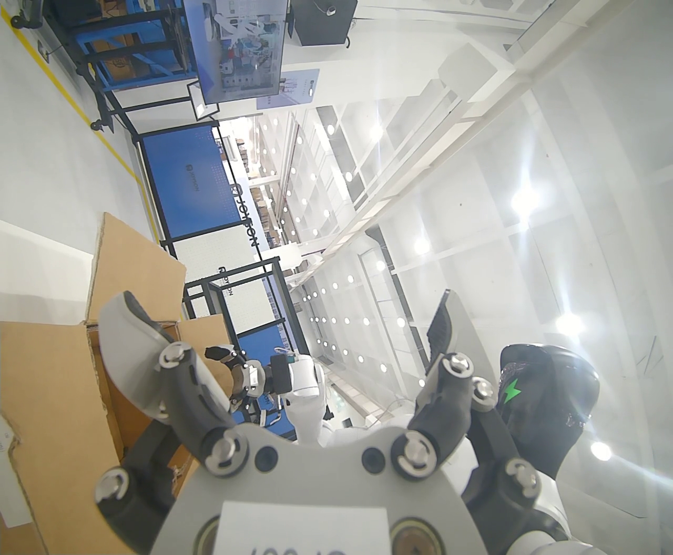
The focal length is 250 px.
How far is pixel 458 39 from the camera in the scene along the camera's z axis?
3.447 m

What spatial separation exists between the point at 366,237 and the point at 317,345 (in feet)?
10.692

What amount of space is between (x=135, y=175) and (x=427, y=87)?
490.0cm

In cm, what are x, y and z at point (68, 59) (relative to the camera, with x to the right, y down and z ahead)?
(-205.5, -180.9, 175.1)

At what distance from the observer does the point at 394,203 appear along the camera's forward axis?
5936 mm

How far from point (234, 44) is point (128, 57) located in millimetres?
1103

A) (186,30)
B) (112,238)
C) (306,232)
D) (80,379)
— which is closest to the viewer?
(80,379)

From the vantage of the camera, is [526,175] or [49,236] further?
[526,175]

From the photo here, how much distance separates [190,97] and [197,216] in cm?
131.0

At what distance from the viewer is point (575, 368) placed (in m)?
0.475

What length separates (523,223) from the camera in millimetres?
4130

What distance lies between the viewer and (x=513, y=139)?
4172mm

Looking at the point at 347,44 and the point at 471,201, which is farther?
the point at 471,201

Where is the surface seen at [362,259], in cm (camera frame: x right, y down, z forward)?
(107.7, -59.0, 667.3)

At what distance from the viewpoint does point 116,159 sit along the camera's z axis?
2.368 meters

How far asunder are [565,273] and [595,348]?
3.954ft

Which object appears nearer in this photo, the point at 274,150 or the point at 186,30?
the point at 186,30

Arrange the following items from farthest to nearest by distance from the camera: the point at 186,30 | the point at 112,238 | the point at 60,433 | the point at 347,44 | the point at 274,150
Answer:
1. the point at 274,150
2. the point at 347,44
3. the point at 186,30
4. the point at 112,238
5. the point at 60,433

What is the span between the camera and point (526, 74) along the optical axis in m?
3.980

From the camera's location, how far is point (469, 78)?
3849 millimetres

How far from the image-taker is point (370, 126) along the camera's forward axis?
5.166m

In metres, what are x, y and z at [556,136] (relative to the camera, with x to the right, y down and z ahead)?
(3.832, -2.378, 3.812)

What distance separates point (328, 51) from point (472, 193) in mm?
3442
